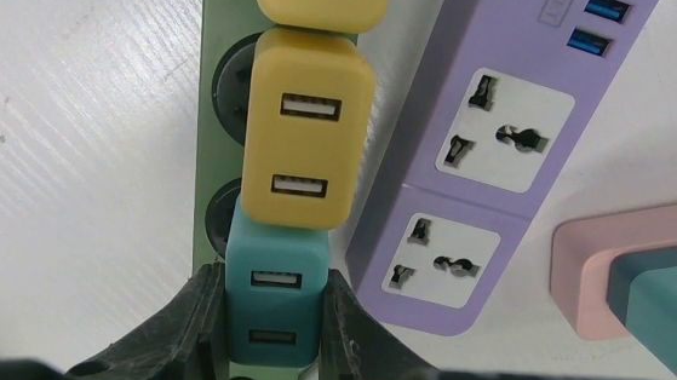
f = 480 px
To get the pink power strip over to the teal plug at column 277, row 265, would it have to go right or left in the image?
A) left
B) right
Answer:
A) left
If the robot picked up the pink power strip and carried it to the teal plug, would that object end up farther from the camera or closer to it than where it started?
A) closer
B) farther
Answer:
A) closer
